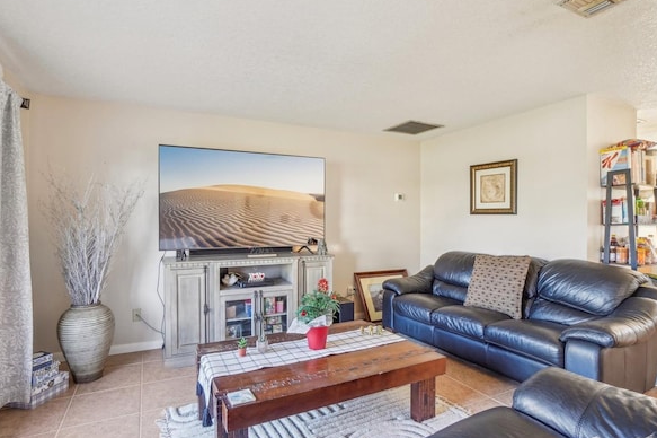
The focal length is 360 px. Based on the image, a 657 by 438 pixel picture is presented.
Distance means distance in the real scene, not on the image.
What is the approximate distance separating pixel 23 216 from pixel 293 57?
2.11m

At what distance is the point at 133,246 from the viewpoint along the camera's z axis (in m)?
3.46

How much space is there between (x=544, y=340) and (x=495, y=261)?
1047mm

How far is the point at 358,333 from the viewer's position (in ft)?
8.77

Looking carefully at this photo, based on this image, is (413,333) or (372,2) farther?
(413,333)

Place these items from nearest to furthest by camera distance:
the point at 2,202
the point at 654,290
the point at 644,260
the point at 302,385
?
the point at 302,385, the point at 2,202, the point at 654,290, the point at 644,260

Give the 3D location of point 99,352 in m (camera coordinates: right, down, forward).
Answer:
(-1.81, 1.05, 2.77)

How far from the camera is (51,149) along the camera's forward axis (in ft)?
10.5

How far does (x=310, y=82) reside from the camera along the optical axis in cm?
297

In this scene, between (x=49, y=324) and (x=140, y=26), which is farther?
(x=49, y=324)

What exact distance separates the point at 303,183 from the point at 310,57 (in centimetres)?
173

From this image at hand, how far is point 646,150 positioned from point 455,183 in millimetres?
1805

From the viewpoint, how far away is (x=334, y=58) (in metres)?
2.52

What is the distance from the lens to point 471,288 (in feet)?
11.5

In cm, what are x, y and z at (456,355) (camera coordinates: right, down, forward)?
(113, 120, 320)

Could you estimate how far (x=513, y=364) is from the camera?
2741 mm

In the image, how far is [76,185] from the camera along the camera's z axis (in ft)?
10.7

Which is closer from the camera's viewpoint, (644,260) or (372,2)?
(372,2)

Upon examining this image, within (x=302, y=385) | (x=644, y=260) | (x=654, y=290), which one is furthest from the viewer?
(x=644, y=260)

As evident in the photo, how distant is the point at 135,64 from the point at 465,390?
3406 mm

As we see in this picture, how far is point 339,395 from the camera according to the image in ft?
6.18

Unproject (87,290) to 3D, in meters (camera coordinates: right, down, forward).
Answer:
(-1.94, 0.58, 2.83)

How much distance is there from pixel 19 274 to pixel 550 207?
14.6ft
